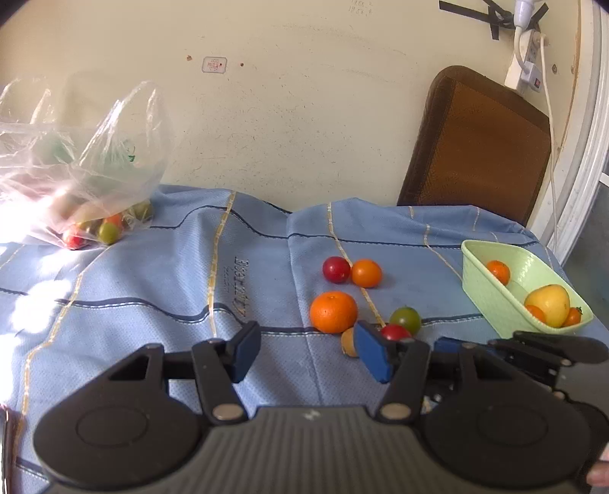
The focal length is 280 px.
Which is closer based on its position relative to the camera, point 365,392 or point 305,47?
point 365,392

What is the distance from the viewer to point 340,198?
45.0 centimetres

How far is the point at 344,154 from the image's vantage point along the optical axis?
408mm

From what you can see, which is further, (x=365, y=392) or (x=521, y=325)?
(x=521, y=325)

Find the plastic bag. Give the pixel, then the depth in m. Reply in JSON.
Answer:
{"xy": [76, 171], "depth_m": 0.190}

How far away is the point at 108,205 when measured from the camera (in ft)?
0.773

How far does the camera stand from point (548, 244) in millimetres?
517

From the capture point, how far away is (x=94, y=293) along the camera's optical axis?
0.195 metres

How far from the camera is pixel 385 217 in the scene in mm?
405

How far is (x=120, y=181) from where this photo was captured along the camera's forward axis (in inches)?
9.17

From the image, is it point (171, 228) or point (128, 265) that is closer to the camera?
point (128, 265)

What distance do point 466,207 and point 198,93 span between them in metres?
0.483

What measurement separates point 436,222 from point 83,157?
505 millimetres

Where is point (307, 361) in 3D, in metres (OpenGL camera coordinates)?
(-0.003, -0.073, -0.196)

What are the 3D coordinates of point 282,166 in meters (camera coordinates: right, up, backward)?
(-0.043, 0.142, -0.404)

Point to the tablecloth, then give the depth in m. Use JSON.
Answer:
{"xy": [152, 274], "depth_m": 0.241}

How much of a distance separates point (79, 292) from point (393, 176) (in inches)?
17.92

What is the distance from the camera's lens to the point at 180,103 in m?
0.320

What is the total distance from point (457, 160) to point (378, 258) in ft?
0.793
